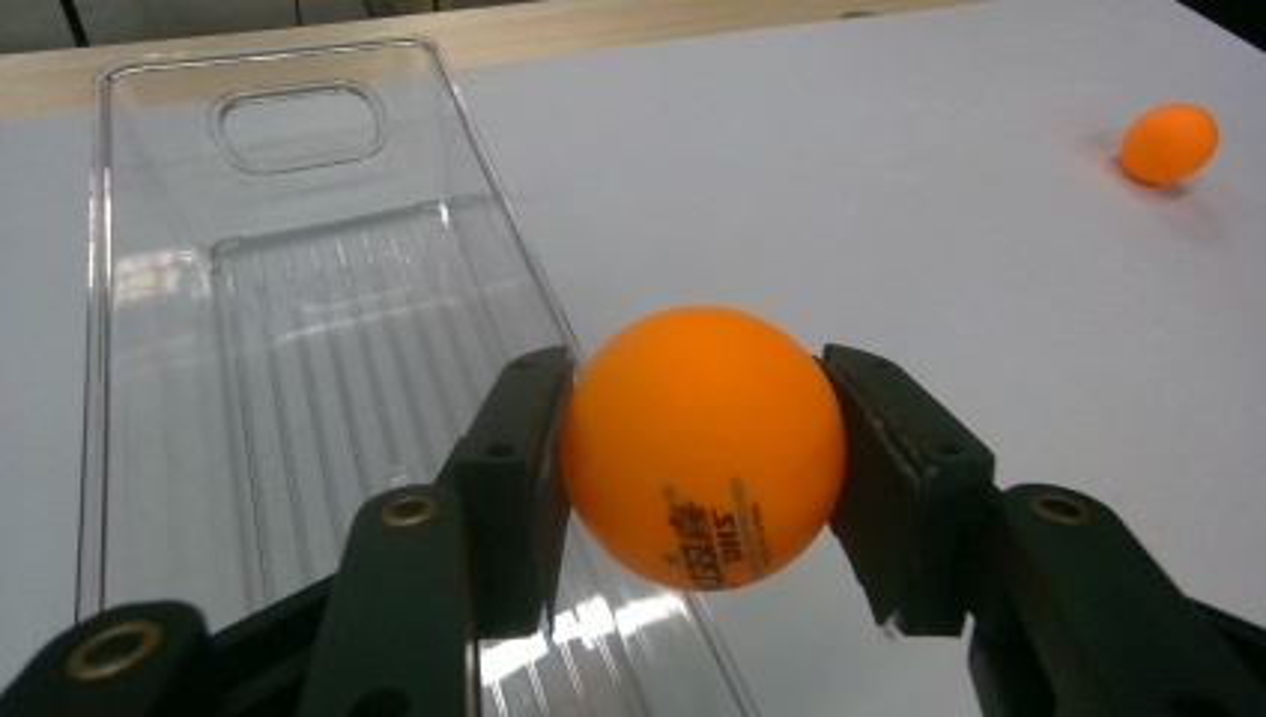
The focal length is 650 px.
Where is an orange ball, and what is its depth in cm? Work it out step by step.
Pixel: (1171, 138)
Opposite edges: (1168, 106), (1168, 180)
Apparent span = 180 − 106 = 74 px
Actual span ≈ 3.8 cm
Distance = focal length × actual span / apparent span = 650 × 3.8 / 74 = 33.4 cm
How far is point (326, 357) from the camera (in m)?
0.229
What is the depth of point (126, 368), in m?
0.219
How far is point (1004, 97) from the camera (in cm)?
39.2
